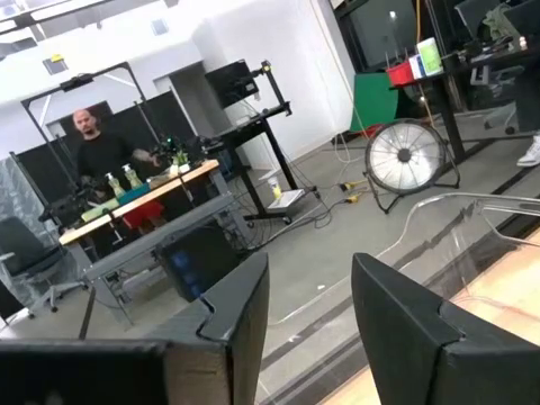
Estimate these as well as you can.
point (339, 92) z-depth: 5.36 meters.
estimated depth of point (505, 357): 0.04 meters.
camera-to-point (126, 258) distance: 2.80 meters.
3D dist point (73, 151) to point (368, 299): 3.63 meters.
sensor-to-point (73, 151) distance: 3.23 meters.
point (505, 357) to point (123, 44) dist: 5.42 meters.
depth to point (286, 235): 3.28 meters.
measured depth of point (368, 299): 0.09 meters.
